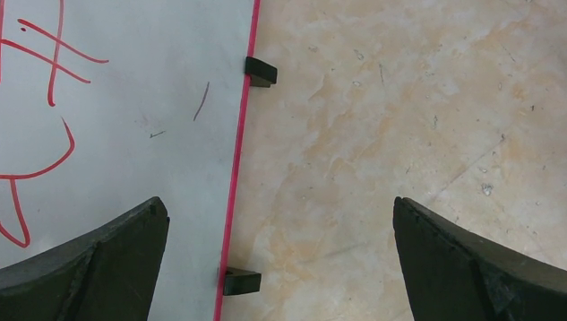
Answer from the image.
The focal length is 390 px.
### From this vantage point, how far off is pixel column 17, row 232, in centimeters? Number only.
17.3

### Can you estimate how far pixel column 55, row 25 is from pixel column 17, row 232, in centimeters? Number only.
10.0

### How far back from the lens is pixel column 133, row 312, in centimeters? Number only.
11.1

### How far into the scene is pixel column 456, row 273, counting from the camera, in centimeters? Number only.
9.3

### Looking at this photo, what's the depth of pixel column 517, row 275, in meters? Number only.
0.072

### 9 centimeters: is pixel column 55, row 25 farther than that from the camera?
Yep.

